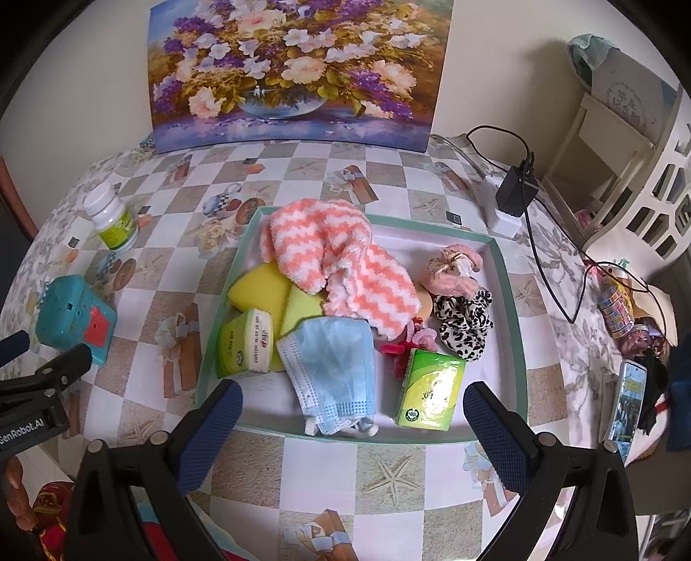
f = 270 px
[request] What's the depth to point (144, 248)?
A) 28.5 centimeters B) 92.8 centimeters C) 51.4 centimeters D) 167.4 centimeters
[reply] A
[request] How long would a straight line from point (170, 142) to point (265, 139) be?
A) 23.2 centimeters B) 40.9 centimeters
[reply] A
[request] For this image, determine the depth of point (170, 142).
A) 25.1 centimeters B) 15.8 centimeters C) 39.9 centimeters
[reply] C
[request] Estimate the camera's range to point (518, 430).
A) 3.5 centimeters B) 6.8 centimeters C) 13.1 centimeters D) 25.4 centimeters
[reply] B
